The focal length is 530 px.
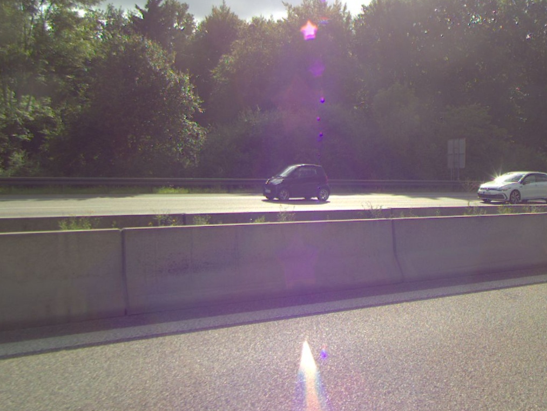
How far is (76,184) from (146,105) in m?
6.84

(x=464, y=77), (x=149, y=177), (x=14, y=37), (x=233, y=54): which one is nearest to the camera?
(x=149, y=177)

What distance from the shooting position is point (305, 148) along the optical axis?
3677 cm

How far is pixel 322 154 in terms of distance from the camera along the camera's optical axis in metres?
36.8

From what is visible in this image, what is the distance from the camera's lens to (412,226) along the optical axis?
735 cm

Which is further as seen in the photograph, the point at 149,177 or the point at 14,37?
the point at 14,37

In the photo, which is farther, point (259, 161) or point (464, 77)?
point (464, 77)

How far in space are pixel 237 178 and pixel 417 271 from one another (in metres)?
21.7

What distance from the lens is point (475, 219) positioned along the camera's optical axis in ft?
25.8

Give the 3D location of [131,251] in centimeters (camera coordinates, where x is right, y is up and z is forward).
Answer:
(-146, -45, 568)

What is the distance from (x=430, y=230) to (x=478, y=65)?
2100 inches

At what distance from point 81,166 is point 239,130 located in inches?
379

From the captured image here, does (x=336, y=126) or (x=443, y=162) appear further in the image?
(x=443, y=162)

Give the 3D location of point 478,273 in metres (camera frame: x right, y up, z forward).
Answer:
(2.90, -0.92, 7.37)

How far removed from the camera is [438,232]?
753 centimetres

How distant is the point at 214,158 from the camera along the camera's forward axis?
1321 inches

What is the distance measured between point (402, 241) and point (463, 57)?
180 ft

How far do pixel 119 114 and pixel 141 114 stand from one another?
1241 millimetres

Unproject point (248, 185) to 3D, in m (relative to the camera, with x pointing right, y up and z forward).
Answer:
(-1.34, 1.05, 28.95)

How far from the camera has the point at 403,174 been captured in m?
38.7

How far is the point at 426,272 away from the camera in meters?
7.24

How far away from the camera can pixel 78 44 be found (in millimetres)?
30643

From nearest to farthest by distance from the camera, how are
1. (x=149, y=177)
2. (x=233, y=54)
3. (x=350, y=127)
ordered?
(x=149, y=177) < (x=350, y=127) < (x=233, y=54)
